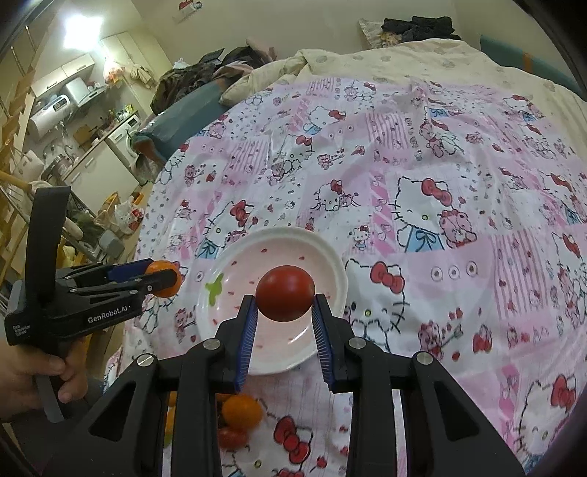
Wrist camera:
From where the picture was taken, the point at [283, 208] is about three hundred fifty-two millimetres away.
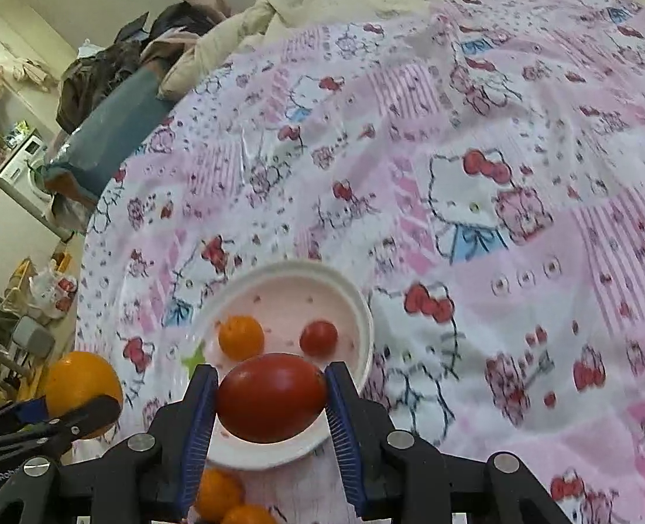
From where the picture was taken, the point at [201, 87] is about six hundred fifty millimetres away.
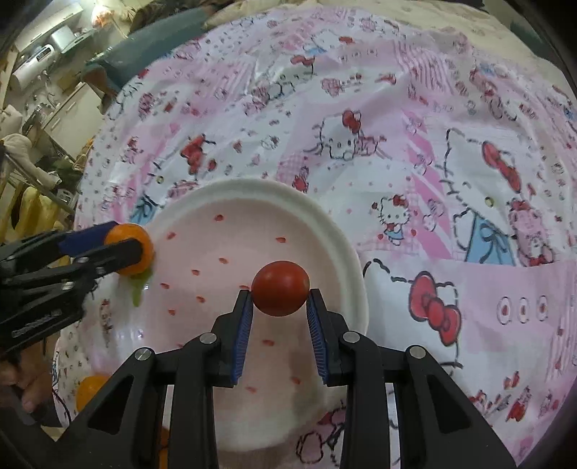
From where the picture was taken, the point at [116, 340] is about one hundred fifty-seven millimetres away.
